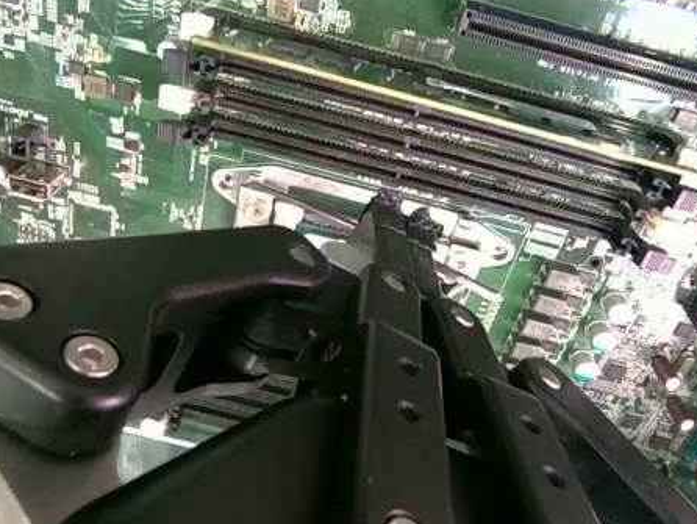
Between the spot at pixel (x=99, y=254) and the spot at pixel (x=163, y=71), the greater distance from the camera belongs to the spot at pixel (x=163, y=71).
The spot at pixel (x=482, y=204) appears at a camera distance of 19.7 cm.
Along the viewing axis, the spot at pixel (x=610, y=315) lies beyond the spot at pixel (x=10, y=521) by 14.5 cm.
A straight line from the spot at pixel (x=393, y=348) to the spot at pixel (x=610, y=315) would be 14.1 cm long.
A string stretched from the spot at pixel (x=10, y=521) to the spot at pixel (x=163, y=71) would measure 13.5 cm.
